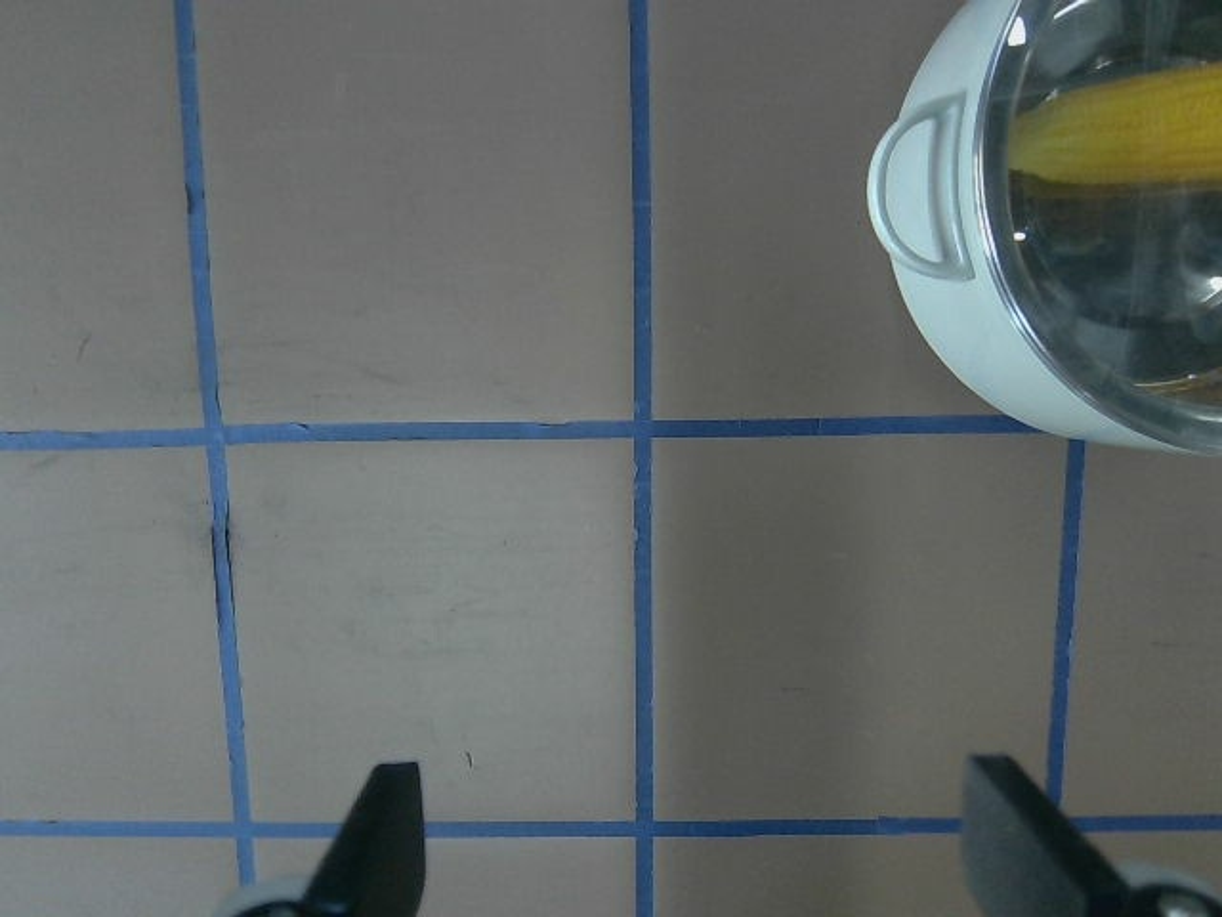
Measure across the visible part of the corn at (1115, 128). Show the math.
True size ≈ 4.3 cm
Edges: (1115, 81), (1117, 182)
Size in the image = √((1117 − 1115)² + (182 − 81)²) = 101 px
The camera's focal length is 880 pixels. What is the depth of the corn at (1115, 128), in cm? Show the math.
Distance = focal length × true size / size in the image = 880 × 4.3 / 101 = 37.5 cm
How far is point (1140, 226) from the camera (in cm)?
42.9
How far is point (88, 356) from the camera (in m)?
0.489
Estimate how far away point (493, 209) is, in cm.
47.5
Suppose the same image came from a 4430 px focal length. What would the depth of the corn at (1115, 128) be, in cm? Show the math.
Distance = focal length × true size / size in the image = 4430 × 4.3 / 101 = 188.6 cm
